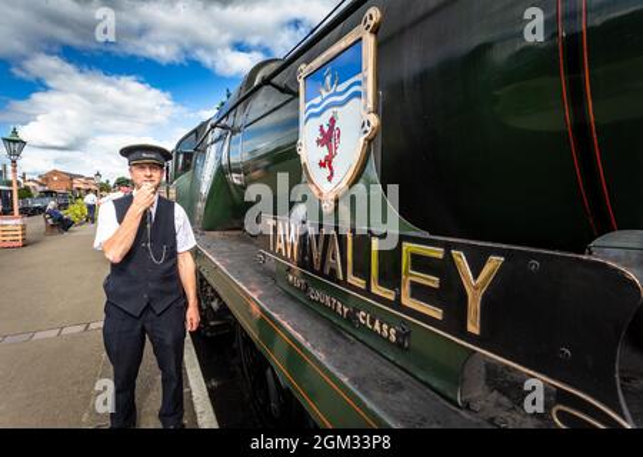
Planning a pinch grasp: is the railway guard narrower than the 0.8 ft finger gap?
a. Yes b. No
b.
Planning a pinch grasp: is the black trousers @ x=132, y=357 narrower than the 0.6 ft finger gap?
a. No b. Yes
a.
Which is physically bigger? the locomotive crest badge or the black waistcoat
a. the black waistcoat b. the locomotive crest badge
b.
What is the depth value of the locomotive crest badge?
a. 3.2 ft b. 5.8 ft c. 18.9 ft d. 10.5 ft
b.
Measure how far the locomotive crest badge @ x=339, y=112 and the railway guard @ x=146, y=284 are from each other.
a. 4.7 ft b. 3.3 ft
a.
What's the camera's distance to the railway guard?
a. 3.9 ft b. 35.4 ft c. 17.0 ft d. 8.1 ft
d.
